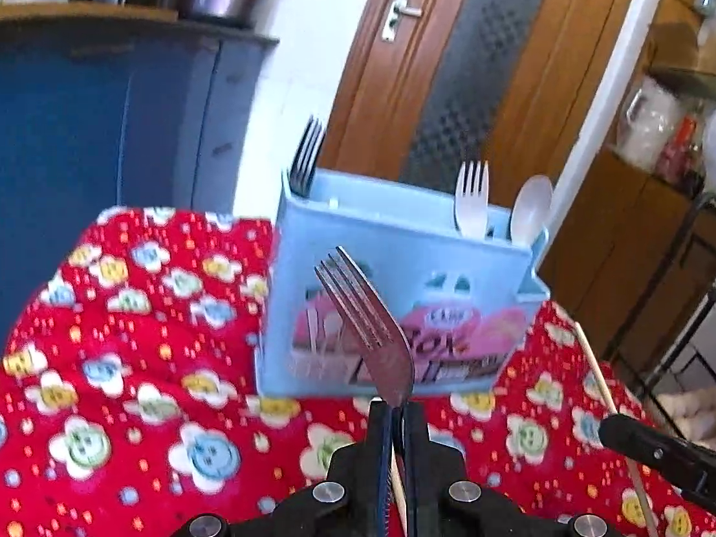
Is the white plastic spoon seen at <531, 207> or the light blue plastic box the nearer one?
the light blue plastic box
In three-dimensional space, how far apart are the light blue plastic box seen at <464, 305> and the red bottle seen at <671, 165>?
105.7 centimetres
